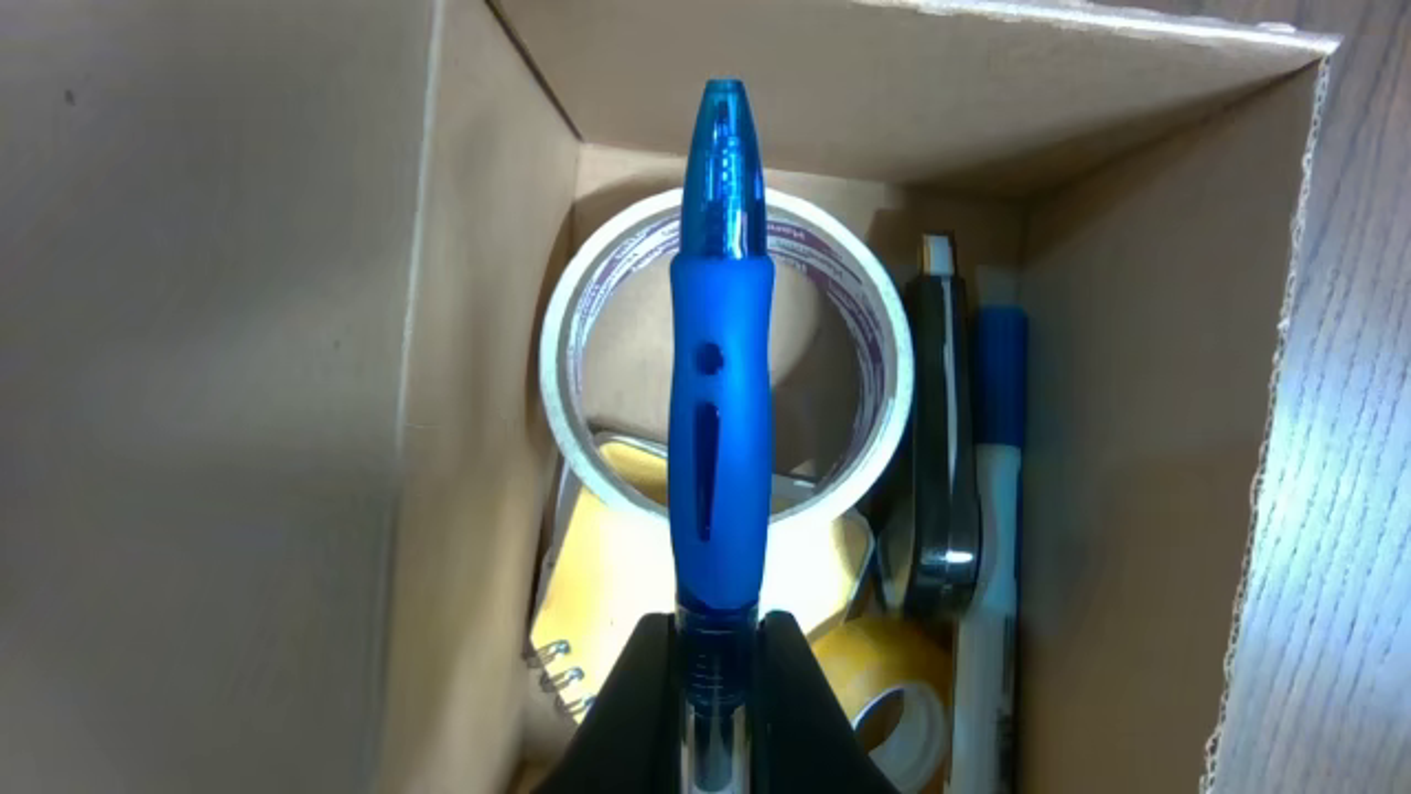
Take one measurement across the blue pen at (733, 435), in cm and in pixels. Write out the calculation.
Physical span ≈ 1.1 cm
Edges: (669, 435), (772, 435)
Apparent span = 772 - 669 = 103 px
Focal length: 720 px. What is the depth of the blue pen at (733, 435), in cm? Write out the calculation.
Distance = focal length × physical span / apparent span = 720 × 1.1 / 103 = 7.7 cm
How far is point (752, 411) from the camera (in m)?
0.074
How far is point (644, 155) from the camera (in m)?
0.197
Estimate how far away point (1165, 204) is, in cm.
13.5
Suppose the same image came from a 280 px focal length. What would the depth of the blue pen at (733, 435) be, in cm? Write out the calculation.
Distance = focal length × physical span / apparent span = 280 × 1.1 / 103 = 3.0 cm
